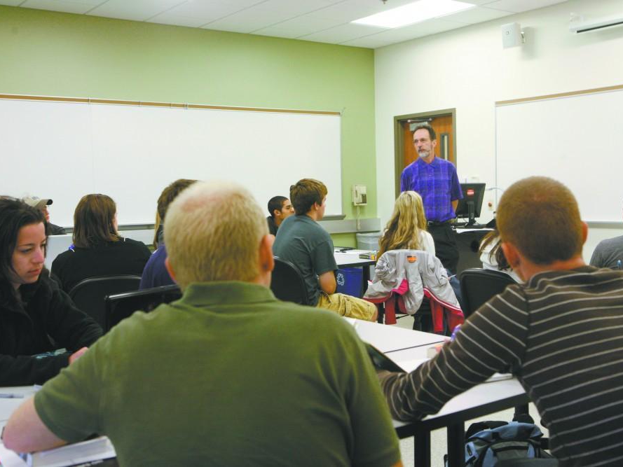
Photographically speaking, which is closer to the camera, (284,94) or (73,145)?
(73,145)

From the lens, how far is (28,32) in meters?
6.20

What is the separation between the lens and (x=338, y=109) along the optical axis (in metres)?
8.12

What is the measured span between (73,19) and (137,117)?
3.47 feet

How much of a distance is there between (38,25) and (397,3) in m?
3.26

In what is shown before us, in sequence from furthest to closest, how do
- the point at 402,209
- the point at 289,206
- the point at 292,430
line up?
the point at 289,206 > the point at 402,209 > the point at 292,430

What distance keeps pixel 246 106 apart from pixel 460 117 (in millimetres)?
2319

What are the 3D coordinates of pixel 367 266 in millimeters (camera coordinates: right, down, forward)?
(422, 247, 5202)

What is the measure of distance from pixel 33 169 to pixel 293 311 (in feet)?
19.1

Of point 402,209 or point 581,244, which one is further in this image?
point 402,209

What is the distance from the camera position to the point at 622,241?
11.6ft

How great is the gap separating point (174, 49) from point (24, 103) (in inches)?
61.8

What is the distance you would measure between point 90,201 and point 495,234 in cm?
194

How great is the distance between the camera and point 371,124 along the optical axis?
27.8ft

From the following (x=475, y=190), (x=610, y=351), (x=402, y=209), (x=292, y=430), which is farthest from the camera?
(x=475, y=190)

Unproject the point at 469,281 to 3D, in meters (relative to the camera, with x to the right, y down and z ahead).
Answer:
(0.68, 0.21, 2.99)

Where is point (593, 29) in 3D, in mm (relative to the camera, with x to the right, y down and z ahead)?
(2515, -1816, 6155)

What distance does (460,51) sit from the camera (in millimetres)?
7393

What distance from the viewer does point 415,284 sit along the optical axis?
420 cm

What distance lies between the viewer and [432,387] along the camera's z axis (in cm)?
143

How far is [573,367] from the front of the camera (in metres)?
1.31

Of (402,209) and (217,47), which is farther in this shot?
(217,47)

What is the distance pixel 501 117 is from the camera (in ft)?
23.2
